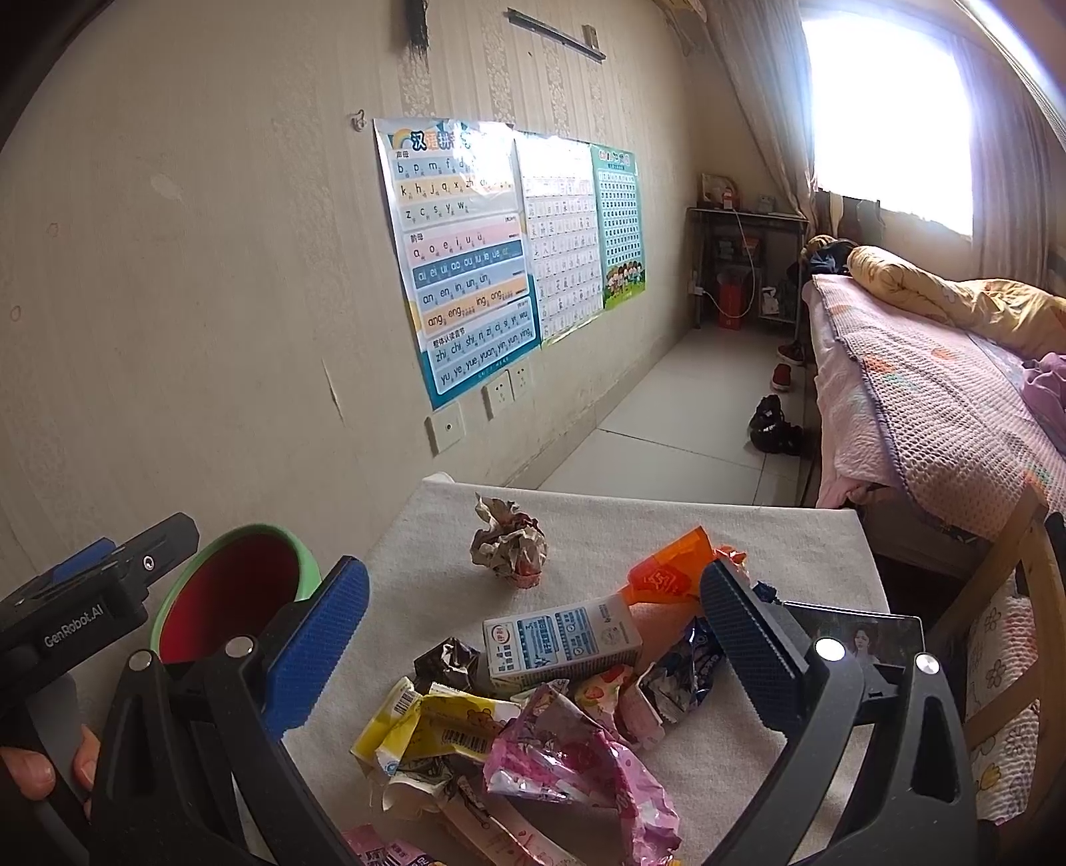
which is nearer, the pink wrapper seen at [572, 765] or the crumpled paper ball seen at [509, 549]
the pink wrapper
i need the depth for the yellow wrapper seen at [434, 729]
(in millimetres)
204 millimetres
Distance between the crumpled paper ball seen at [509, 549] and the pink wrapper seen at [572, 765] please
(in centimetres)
18.5 centimetres
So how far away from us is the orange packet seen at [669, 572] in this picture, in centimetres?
29.0 centimetres
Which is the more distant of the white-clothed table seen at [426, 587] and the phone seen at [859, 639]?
the white-clothed table
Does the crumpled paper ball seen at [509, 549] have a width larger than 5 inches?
nope
